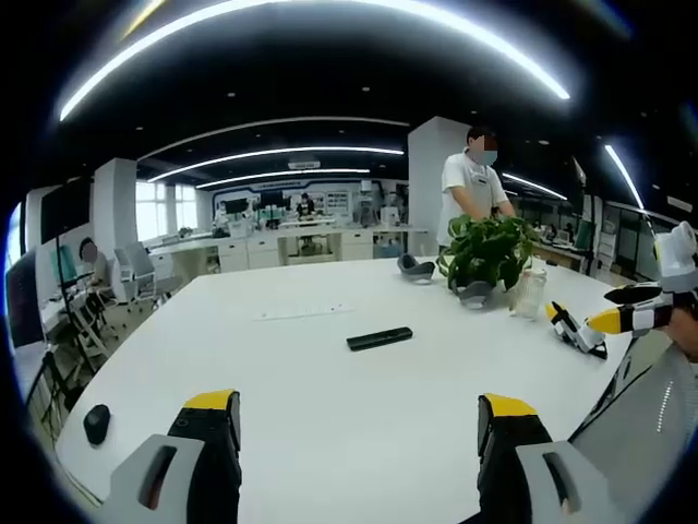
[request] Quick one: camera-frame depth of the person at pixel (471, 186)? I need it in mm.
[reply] 1307 mm.
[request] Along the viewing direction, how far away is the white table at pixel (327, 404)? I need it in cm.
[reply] 32.2 cm.
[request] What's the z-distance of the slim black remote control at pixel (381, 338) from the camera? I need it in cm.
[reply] 49.5 cm.
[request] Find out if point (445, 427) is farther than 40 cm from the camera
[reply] No.
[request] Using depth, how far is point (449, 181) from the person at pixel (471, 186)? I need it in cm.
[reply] 19.3 cm.
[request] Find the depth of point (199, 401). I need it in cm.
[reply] 7.7 cm.
